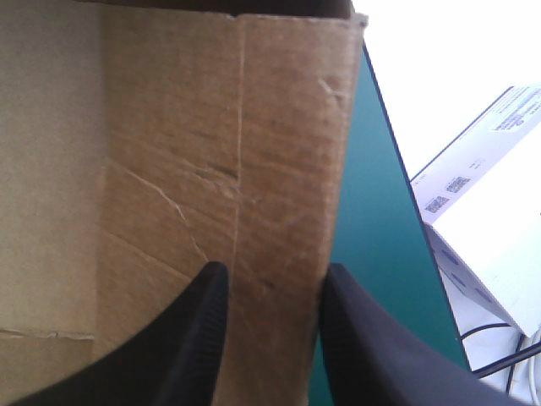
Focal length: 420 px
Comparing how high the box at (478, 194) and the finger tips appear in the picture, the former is higher.
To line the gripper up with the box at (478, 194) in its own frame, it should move 12.8 cm to the right and 2.6 cm down.
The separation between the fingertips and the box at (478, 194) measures 19.1 cm.
